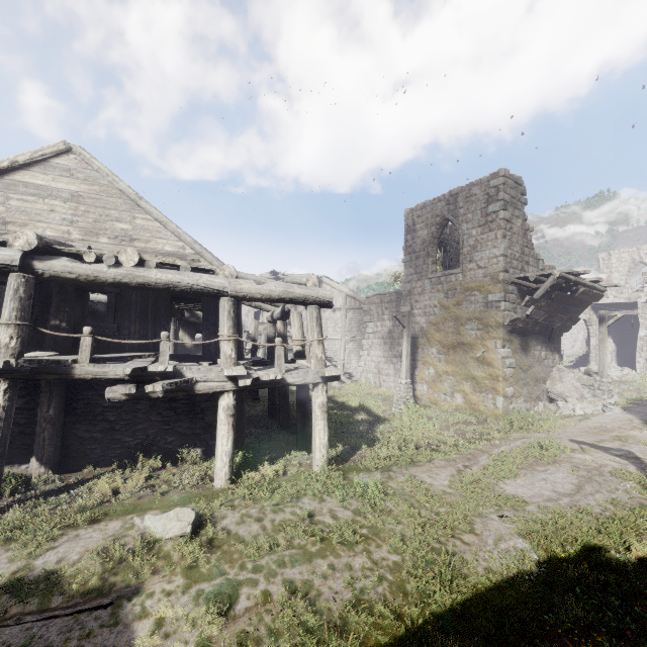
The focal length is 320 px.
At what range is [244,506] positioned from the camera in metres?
6.33

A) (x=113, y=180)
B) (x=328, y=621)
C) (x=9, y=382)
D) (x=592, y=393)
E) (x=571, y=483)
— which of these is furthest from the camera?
(x=592, y=393)

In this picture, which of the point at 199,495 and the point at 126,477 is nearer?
the point at 199,495

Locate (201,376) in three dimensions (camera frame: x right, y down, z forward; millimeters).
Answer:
(-2855, 1244, 7582)

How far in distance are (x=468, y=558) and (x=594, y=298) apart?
16.4 m

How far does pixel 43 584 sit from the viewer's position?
4.18 meters

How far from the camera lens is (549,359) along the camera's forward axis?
16703 mm

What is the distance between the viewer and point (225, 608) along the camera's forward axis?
3.91 m

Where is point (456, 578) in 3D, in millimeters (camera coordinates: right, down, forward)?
(1873, 3597, 4559)

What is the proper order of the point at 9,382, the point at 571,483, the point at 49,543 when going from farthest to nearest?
the point at 571,483
the point at 9,382
the point at 49,543

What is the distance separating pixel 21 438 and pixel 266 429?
7.35m

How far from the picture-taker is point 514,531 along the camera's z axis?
18.5 ft

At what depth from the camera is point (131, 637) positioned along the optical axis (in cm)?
348

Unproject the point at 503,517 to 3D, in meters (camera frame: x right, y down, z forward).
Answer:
(3.41, 3.66, 6.11)

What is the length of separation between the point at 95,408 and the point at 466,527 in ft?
30.4

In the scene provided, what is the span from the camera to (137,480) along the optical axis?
303 inches

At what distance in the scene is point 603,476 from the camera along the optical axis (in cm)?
799

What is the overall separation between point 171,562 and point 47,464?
17.8 ft

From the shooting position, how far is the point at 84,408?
28.3ft

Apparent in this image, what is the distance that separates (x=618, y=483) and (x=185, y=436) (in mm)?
11103

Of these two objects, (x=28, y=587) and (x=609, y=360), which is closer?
(x=28, y=587)

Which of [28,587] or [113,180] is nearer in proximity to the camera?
[28,587]

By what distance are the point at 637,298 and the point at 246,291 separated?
31322 millimetres
